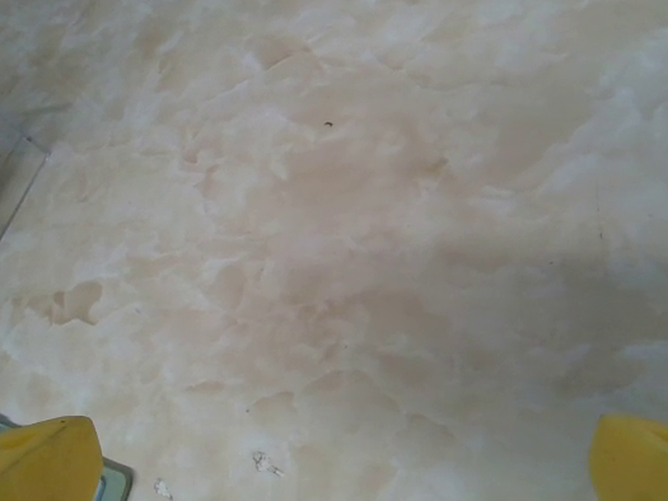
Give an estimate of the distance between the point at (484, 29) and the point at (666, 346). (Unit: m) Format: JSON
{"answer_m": 0.180}
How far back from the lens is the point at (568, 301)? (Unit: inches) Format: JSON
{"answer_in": 7.5}
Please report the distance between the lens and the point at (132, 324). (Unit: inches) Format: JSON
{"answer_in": 10.7}
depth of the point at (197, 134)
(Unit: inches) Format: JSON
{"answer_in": 12.5}
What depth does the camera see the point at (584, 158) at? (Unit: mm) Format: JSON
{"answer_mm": 212}
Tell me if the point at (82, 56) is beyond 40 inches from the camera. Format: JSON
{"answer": false}
